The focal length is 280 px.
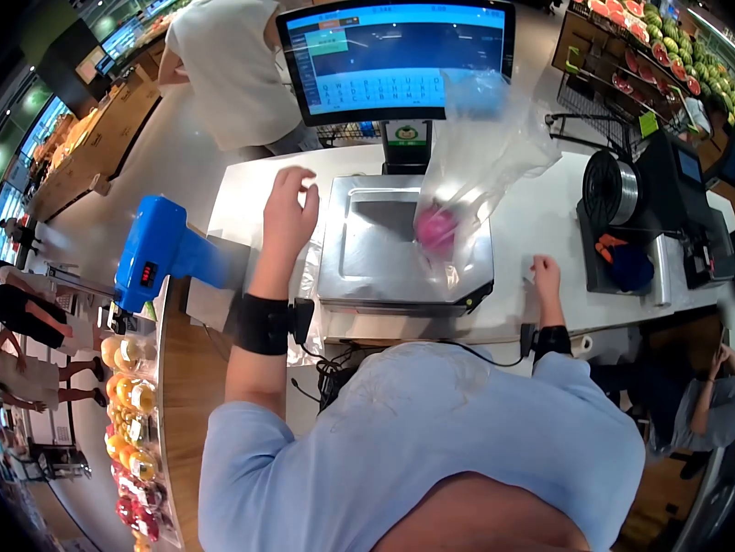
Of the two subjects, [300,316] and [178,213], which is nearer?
[300,316]

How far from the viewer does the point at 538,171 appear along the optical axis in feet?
1.002

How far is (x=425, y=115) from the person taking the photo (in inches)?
19.80

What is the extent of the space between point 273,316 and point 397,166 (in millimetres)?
556

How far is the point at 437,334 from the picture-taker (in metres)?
0.656

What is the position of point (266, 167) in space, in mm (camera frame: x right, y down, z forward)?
(-356, -379, 901)

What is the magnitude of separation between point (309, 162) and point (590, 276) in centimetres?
92.4

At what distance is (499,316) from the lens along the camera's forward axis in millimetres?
637

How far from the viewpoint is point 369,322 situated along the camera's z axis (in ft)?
2.230

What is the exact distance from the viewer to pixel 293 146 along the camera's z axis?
1114 mm

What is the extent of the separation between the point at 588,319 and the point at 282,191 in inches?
31.95

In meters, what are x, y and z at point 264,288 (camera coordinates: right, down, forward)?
(-0.140, 0.017, 0.367)

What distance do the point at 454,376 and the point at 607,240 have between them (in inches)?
24.47

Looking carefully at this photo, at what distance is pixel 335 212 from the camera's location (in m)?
0.636

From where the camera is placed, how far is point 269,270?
36.5 cm

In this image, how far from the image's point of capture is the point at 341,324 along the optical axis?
2.276 ft

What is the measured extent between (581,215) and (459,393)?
2.372 ft

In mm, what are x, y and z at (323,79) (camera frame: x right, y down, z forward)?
(-78, -340, 403)

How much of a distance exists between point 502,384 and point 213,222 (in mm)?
956
